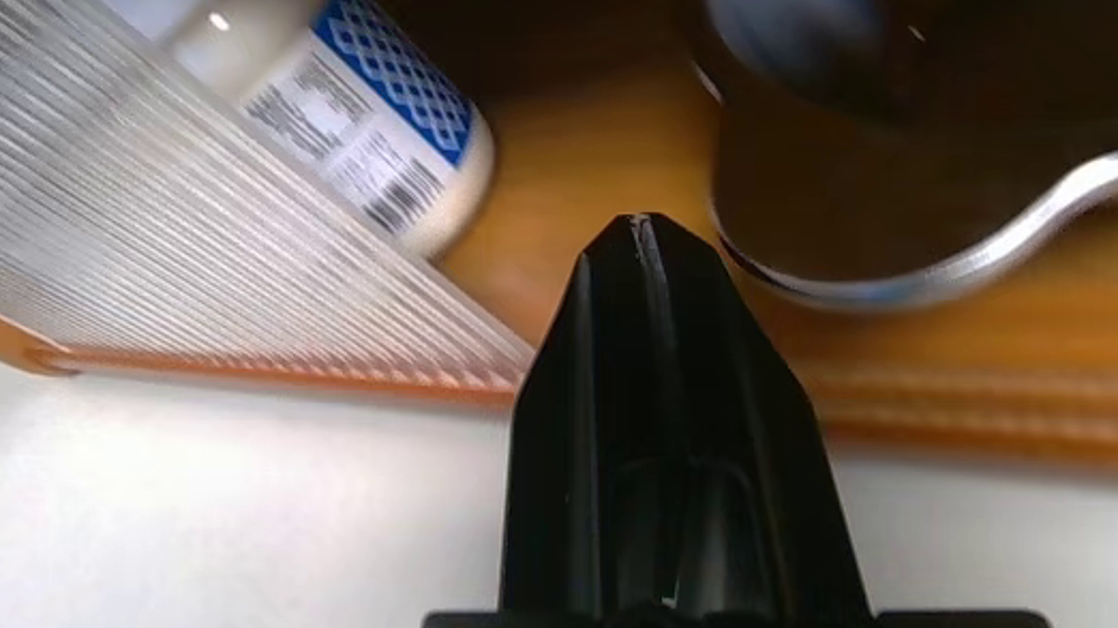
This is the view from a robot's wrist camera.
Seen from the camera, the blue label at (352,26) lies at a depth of 18 centimetres.
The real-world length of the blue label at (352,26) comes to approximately 5 centimetres.
